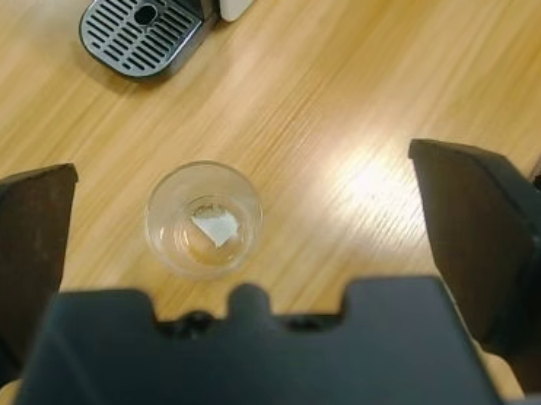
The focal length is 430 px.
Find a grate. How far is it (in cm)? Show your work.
Pixel: (136, 29)
Edge pixels: (94, 1), (175, 56)
Span in pixels = √((175 − 94)² + (56 − 1)²) = 98 px
Real span ≈ 8.1 cm
Depth = focal length × real span / span in pixels = 430 × 8.1 / 98 = 35.5 cm
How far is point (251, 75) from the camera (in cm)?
36.1
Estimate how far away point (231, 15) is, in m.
0.352
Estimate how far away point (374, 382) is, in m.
0.047
